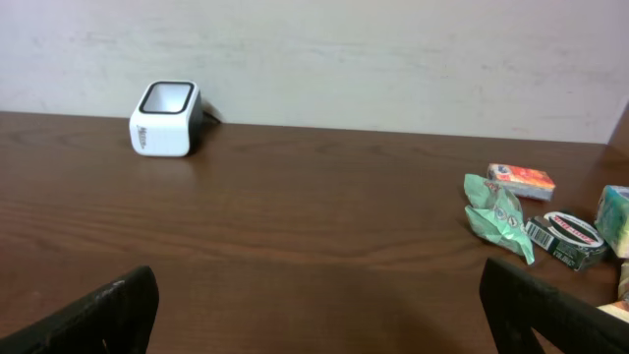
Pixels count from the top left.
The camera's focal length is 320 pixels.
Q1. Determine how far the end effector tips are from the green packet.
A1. approximately 34.3 cm

